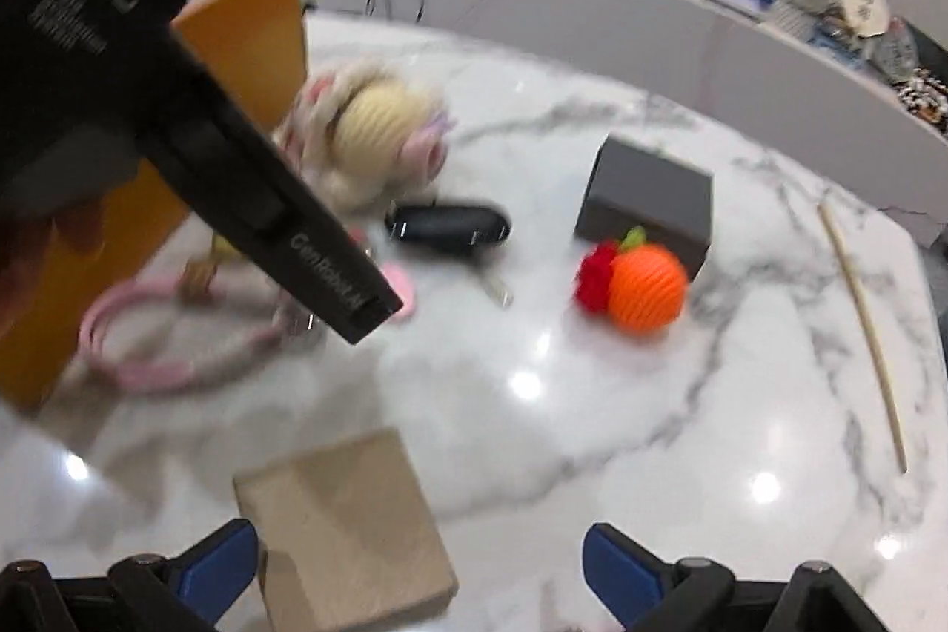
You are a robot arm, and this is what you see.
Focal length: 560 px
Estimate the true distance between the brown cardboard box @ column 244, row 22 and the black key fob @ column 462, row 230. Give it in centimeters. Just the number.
18.7

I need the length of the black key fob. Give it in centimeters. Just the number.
6.3

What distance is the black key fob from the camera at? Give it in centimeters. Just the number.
27.1

